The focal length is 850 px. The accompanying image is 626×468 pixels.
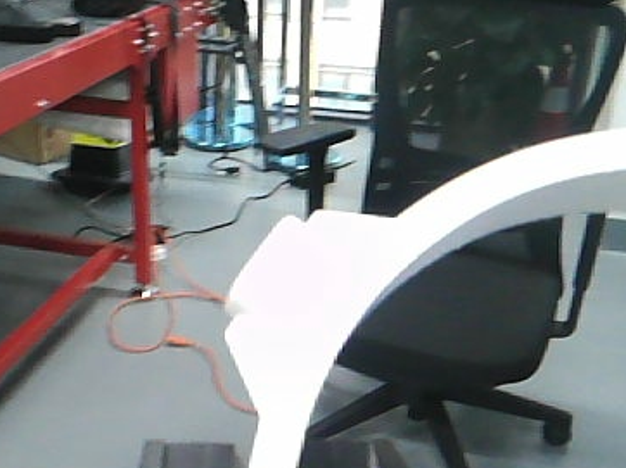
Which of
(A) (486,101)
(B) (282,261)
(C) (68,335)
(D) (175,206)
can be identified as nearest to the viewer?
(B) (282,261)

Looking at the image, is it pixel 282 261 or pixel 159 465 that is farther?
pixel 282 261

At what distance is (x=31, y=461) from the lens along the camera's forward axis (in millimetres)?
1713

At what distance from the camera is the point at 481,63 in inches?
69.59

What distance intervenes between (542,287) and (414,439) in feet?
1.450

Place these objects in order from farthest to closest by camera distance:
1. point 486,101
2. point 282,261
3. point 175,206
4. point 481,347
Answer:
point 175,206, point 486,101, point 481,347, point 282,261

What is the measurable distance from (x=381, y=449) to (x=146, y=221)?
2.267m

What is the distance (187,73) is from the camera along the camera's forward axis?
237.1 cm

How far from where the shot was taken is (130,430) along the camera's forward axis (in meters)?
1.821

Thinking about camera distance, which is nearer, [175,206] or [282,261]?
[282,261]

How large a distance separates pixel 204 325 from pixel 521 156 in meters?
2.159

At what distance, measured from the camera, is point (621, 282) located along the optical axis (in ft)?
8.455

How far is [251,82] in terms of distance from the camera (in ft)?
9.646

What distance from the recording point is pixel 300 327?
11.4cm

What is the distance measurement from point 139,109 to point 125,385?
2.303ft

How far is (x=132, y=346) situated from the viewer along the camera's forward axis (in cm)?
214.1

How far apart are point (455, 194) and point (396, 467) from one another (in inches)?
1.62

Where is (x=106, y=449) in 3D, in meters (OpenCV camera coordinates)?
(-0.432, 0.453, 1.757)

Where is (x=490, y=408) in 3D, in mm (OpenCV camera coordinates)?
(372, 368, 1808)

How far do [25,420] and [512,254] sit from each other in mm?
1107

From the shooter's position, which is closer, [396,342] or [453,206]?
[453,206]

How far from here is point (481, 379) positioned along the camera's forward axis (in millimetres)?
1427

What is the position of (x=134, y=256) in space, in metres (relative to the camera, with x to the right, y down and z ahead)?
(-0.505, 0.064, 2.391)
